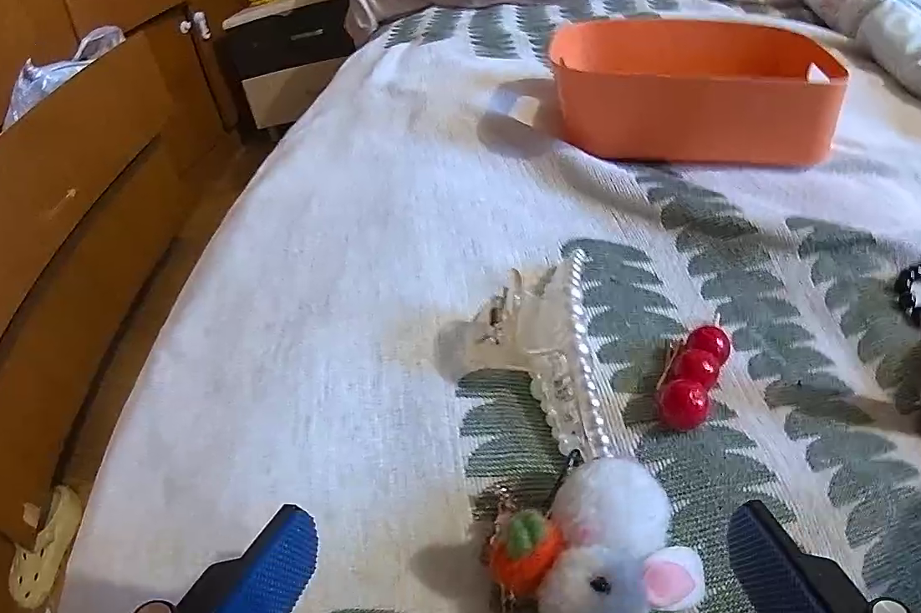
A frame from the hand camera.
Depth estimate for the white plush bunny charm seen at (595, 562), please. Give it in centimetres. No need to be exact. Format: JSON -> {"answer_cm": 13}
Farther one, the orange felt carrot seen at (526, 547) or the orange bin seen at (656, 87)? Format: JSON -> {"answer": "orange bin"}
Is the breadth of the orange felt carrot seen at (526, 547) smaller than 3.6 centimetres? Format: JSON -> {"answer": true}
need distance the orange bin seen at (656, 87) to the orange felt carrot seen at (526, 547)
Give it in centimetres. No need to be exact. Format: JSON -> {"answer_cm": 26}
